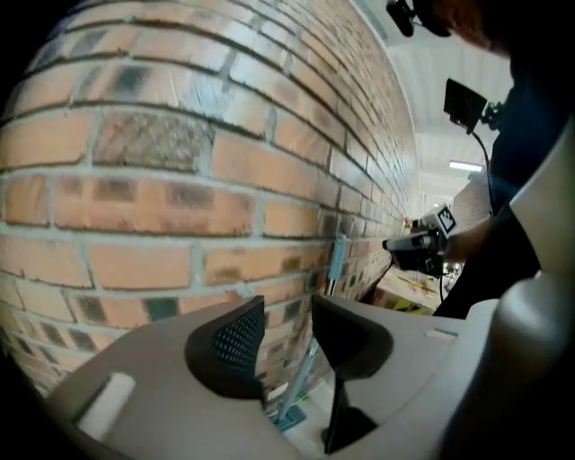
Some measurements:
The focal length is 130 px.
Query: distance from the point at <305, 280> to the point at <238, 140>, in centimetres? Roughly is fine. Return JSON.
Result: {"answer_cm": 26}
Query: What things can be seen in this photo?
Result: A brick wall, a light blue and pale pole, black gripper fingers, a person in dark clothes holding a device, and a ceiling light.
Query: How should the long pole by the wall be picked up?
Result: Grip it firmly around the shaft and lift it slowly so it doesn't swing or scrape the wall.
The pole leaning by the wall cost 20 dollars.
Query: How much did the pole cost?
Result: The pole cost 20 dollars.
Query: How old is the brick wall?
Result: Can't tell from the photo.
